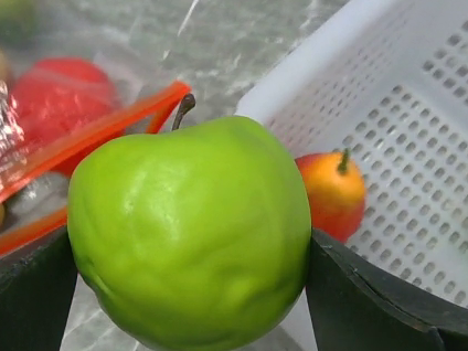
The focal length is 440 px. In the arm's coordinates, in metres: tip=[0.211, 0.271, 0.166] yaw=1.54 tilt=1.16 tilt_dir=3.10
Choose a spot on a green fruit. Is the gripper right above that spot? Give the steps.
Green fruit: pixel (190, 229)
Going straight down, the gripper lands at: (189, 239)
Gap right in the picture ≈ 0.001 m
Gap up in the picture ≈ -0.004 m
Picture right, in the arm's axes = (cos(yaw), sin(yaw)) = (cos(1.54), sin(1.54)) = (0.031, 1.000)
Picture up, in the arm's axes = (-sin(yaw), cos(yaw)) = (-1.000, 0.031)
Move = gap right × picture right + gap up × picture up = 0.001 × (0.031, 1.000) + (-0.004) × (-1.000, 0.031) = (0.004, 0.001) m
Goal = tip + move = (0.211, 0.271) + (0.004, 0.001) = (0.215, 0.272) m
Distance to move = √(0.004² + 0.001²) = 0.004 m
Lined up (within 0.02 m)? 0.004 < 0.02, so yes
